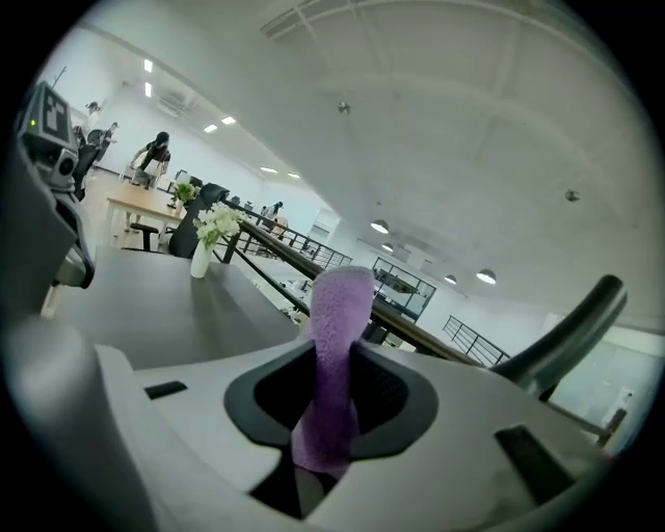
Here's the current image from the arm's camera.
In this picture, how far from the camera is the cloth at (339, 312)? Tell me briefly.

The cloth at (339, 312) is at a depth of 3.9 inches.

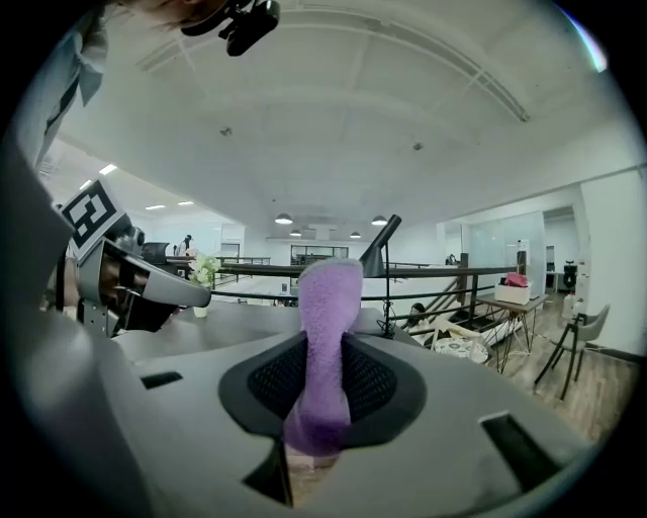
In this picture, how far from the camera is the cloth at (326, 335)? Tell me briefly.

The cloth at (326, 335) is at a depth of 3.6 inches.

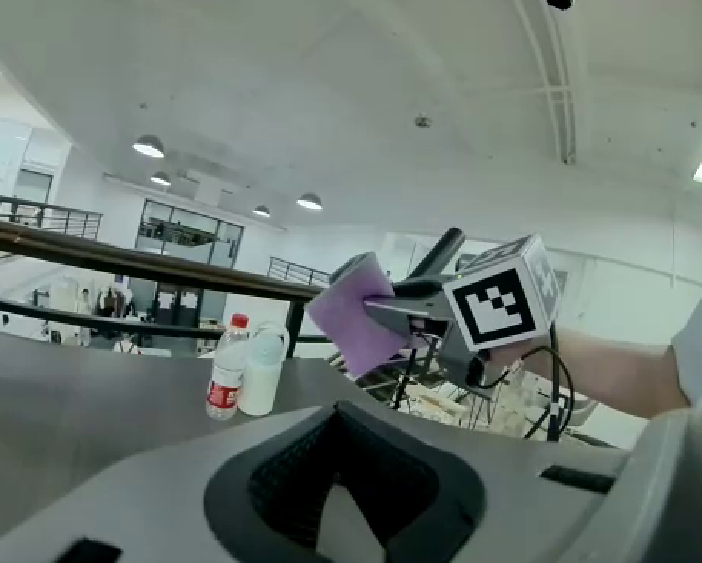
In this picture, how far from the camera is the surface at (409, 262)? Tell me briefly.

The surface at (409, 262) is at a depth of 201.3 inches.

